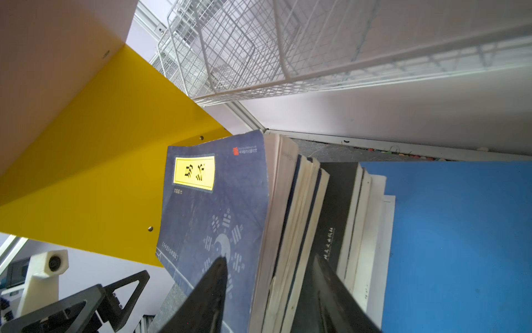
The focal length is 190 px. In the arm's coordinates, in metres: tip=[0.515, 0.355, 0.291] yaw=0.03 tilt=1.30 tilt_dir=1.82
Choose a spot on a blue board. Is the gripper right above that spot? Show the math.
Blue board: pixel (460, 230)
Spot straight below the gripper: (357, 301)
Offset right in the image ≈ 0.095 m
Offset up in the image ≈ 0.034 m
Image right, in the arm's axes = (cos(yaw), sin(yaw)) = (cos(0.03), sin(0.03)) = (1.000, 0.030)
Image up, in the arm's axes = (-sin(yaw), cos(yaw)) = (-0.030, 1.000)
Move = offset right × image right + offset up × image up = 0.095 × (1.000, 0.030) + 0.034 × (-0.030, 1.000) = (0.094, 0.037) m
Target = tip + move = (0.515, 0.355) + (0.094, 0.037) = (0.609, 0.392) m
Length of the move = √(0.094² + 0.037²) = 0.101 m
Lined up (within 0.02 m)? 0.101 ≥ 0.02, so no
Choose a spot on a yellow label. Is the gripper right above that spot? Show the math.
Yellow label: pixel (194, 173)
Spot straight below the gripper: (357, 301)
Offset right in the image ≈ -0.082 m
Offset up in the image ≈ 0.094 m
Image right, in the arm's axes = (cos(yaw), sin(yaw)) = (cos(0.03), sin(0.03)) = (1.000, 0.030)
Image up, in the arm's axes = (-sin(yaw), cos(yaw)) = (-0.030, 1.000)
Move = offset right × image right + offset up × image up = -0.082 × (1.000, 0.030) + 0.094 × (-0.030, 1.000) = (-0.085, 0.092) m
Target = tip + move = (0.515, 0.355) + (-0.085, 0.092) = (0.430, 0.447) m
Length of the move = √((-0.085)² + 0.092²) = 0.125 m
Lined up (within 0.02 m)? 0.125 ≥ 0.02, so no
